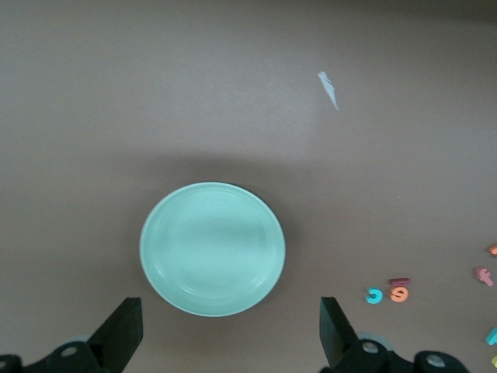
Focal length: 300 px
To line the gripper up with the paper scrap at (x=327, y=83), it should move 11.2 centimeters to the right and 18.3 centimeters up.
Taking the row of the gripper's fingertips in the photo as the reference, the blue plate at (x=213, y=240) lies above it.
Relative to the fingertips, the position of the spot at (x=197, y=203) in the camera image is higher.
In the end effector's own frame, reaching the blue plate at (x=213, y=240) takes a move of 4.5 centimeters to the left, 3.4 centimeters down and 26.8 centimeters forward.
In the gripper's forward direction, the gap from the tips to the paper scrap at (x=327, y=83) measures 25.4 centimeters.
